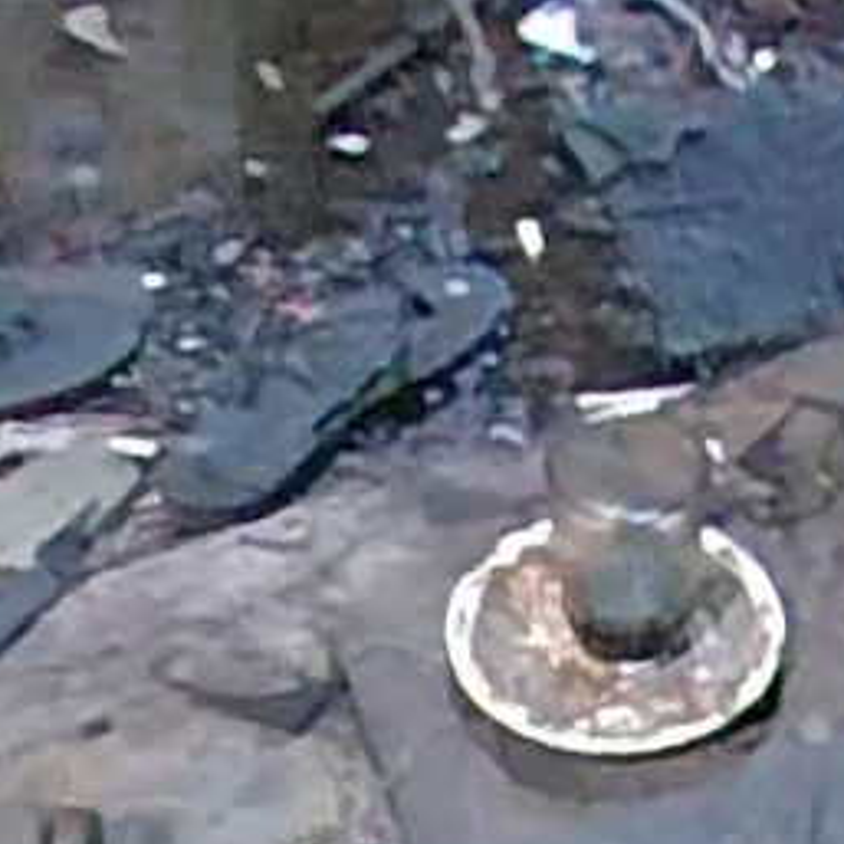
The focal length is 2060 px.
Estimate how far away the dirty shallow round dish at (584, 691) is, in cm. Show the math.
Edges: (442, 636), (788, 636)
True span ≈ 14.8 cm
Span in pixels = 788 − 442 = 346 px
Depth = focal length × true span ÷ span in pixels = 2060 × 14.8 ÷ 346 = 88.1 cm
